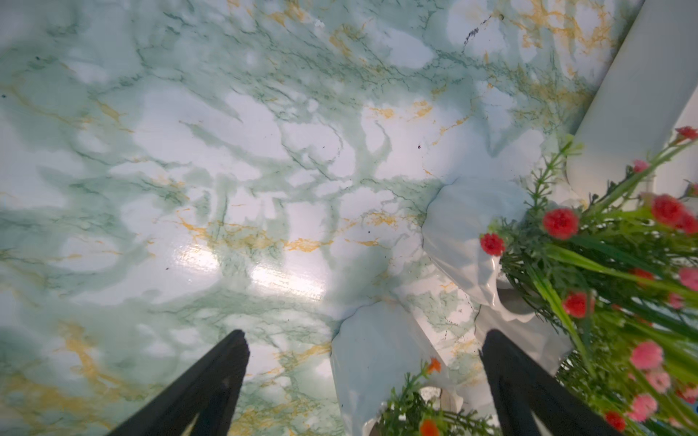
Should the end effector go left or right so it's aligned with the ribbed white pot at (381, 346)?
right
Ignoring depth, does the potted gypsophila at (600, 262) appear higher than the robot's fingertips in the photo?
yes
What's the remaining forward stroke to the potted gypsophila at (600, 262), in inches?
1.1in
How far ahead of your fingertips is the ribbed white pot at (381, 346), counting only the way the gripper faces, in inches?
2.3in
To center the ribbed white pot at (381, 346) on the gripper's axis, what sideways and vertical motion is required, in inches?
right 0.7in, down 3.4in
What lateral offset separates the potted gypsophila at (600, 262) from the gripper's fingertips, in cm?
right 11.2cm
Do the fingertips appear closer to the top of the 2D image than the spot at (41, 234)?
no
